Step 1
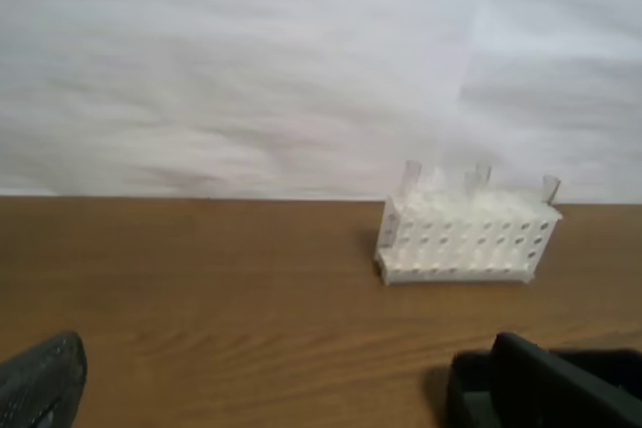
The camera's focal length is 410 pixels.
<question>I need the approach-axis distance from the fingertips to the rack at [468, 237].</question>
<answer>31.8 cm.</answer>
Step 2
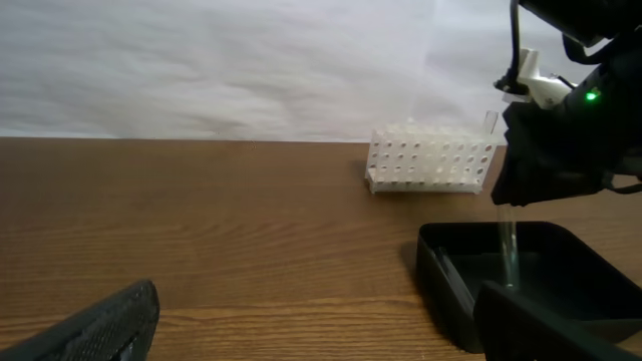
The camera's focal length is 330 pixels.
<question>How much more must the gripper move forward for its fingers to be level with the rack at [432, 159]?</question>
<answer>37.5 cm.</answer>
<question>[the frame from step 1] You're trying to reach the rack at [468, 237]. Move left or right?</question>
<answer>Right.</answer>
